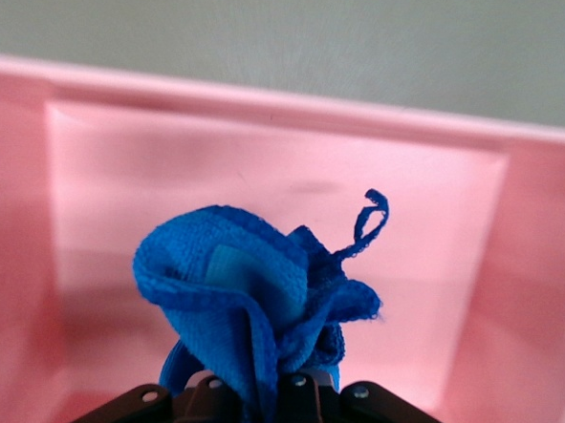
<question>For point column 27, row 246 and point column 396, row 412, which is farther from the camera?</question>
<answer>The farther one is point column 27, row 246.</answer>
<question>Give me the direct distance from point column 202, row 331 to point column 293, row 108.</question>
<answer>About 0.172 metres, straight-line.</answer>
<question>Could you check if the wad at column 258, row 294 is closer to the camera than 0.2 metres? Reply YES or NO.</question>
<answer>YES.</answer>
